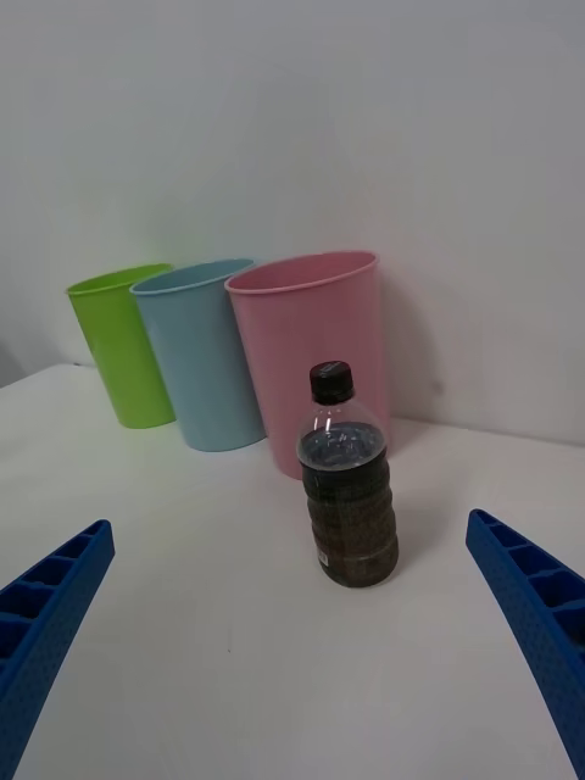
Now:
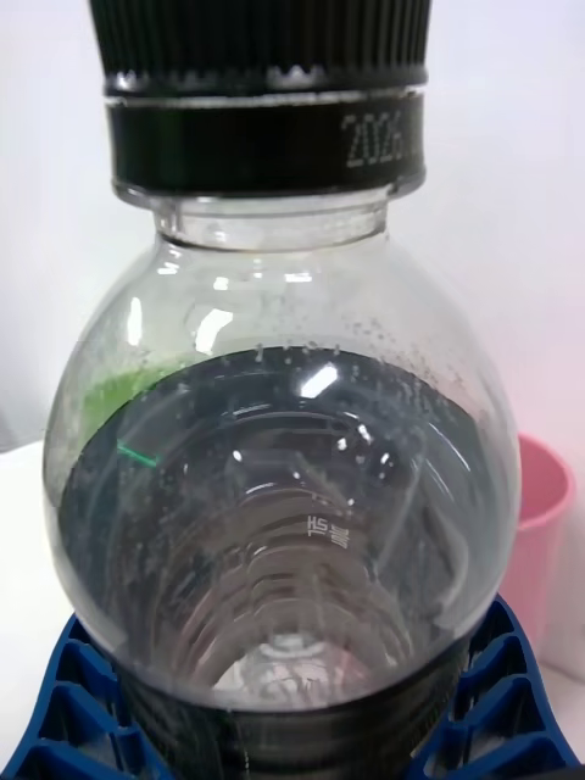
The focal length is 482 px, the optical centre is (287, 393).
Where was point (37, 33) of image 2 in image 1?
out of view
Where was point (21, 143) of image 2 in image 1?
out of view
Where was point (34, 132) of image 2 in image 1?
out of view
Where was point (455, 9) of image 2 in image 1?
out of view
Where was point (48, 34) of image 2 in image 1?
out of view
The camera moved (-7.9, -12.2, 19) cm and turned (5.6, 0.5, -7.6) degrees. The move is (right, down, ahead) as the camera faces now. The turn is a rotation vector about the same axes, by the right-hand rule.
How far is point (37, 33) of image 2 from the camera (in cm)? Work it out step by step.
Same point in image 1: out of view, so can't triangulate
Depth ≈ 60.3 cm
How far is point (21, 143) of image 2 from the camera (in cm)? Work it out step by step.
Same point in image 1: out of view, so can't triangulate
Depth ≈ 70.0 cm
